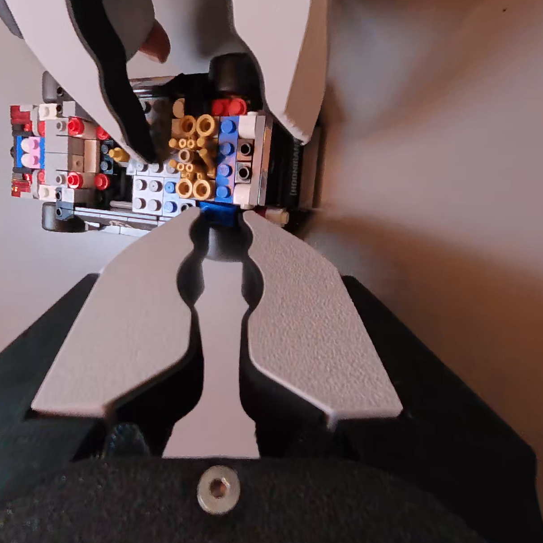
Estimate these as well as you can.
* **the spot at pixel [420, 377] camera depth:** 7.6 centimetres.
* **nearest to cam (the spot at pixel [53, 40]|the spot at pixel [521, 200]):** The spot at pixel [53, 40].
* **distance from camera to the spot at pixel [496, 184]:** 13.1 centimetres.
